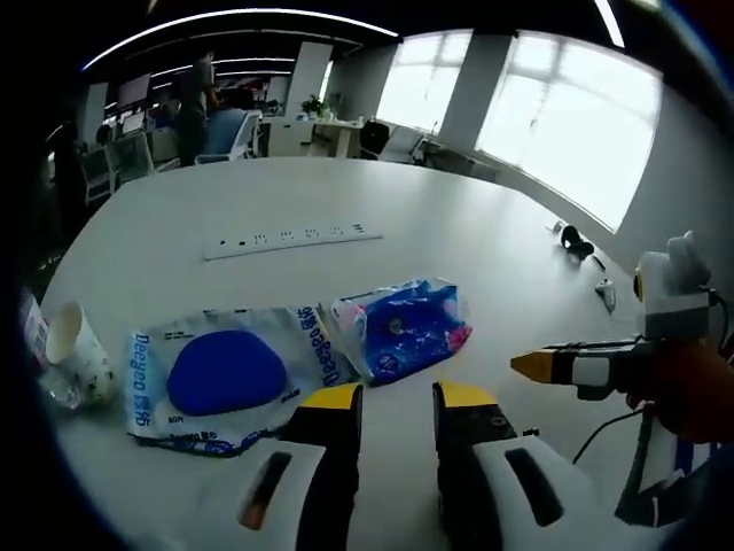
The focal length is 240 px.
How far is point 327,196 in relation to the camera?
1.634 ft

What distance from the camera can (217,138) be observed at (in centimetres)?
122.6

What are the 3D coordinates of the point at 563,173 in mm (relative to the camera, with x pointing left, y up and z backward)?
(-1627, 1019, -1679)

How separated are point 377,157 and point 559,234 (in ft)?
5.84

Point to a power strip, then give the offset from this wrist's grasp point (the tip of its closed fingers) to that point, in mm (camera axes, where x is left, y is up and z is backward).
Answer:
(293, 240), offset (143, 114, -217)

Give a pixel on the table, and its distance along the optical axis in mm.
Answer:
(459,218), 600 mm

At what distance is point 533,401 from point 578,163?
2363 mm

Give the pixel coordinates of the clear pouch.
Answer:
(218, 373)

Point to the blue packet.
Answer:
(401,326)

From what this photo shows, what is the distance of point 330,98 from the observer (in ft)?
14.40

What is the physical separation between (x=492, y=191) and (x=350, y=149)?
293.9cm

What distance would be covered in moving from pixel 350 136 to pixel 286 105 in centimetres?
227.4

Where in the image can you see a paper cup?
(78, 357)

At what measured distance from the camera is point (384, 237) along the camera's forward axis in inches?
16.35

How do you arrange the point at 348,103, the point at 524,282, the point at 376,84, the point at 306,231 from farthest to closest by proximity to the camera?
the point at 348,103 > the point at 376,84 > the point at 524,282 > the point at 306,231

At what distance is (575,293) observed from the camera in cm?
47.4

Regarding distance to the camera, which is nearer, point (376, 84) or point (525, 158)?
point (525, 158)

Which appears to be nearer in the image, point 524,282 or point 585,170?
point 524,282

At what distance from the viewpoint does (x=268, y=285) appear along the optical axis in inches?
10.31

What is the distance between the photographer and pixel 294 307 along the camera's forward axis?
24.9 cm

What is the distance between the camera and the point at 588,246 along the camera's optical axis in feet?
2.15

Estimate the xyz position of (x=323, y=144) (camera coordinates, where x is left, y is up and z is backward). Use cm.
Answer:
(127.2, 266.6, -401.3)
